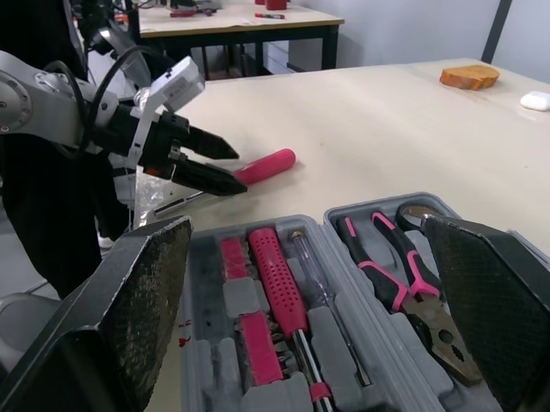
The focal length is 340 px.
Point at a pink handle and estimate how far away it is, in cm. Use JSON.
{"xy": [281, 289], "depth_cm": 23.9}
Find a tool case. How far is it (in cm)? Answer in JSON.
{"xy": [409, 382], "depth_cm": 18.7}
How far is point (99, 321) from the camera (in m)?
0.055
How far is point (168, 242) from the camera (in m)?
0.083
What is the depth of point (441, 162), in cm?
40.8
